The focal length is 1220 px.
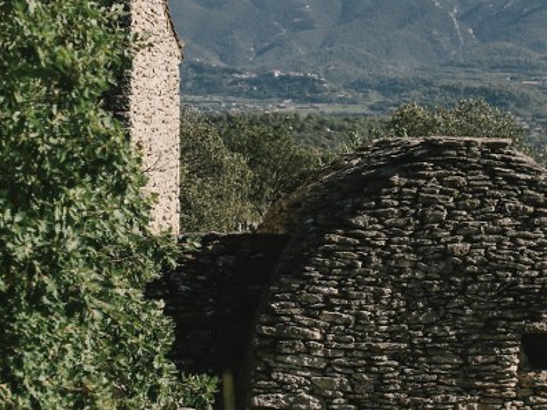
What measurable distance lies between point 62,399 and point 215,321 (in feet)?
27.9

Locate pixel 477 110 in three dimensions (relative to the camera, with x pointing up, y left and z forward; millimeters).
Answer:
(4559, -9853, 58672)

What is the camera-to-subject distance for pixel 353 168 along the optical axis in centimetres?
1758

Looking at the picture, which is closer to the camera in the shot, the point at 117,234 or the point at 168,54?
the point at 117,234

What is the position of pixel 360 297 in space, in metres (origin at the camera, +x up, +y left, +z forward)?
(-1.27, -1.18, 16.52)

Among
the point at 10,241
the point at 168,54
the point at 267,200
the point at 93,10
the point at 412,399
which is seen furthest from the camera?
the point at 267,200

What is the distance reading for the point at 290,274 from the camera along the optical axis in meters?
16.8

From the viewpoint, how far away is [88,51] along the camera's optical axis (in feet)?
33.5

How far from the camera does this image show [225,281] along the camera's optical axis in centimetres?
1830

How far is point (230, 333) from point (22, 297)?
9.40 m

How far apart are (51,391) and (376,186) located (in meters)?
8.22

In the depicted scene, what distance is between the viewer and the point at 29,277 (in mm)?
9048

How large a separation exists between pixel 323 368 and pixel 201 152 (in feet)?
126

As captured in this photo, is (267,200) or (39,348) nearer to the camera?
(39,348)

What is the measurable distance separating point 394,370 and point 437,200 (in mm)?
2422

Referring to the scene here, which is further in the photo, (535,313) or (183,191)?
(183,191)

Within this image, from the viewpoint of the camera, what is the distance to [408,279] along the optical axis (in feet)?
54.2

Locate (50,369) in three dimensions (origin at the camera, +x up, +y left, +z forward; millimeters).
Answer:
(-1272, 1713, 9491)

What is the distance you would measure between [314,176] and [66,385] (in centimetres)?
1071

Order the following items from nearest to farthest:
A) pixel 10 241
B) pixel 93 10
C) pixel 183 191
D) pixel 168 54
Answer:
pixel 10 241, pixel 93 10, pixel 168 54, pixel 183 191

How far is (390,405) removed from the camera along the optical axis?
16.4 metres

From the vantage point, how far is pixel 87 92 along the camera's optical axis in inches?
387

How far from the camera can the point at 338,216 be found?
16.9 meters
